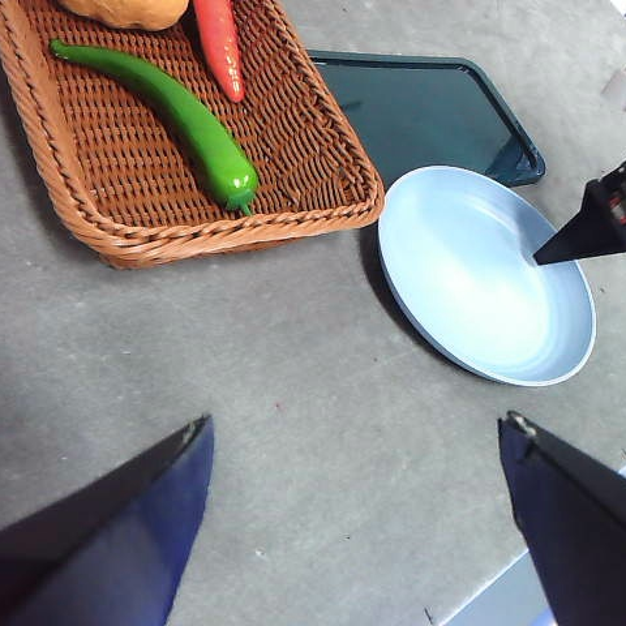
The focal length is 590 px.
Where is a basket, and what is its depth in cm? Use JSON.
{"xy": [325, 157], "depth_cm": 40.2}
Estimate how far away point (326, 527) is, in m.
0.321
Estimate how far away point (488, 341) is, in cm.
44.8
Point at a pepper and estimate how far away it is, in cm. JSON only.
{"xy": [164, 110], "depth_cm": 37.8}
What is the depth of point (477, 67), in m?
0.639
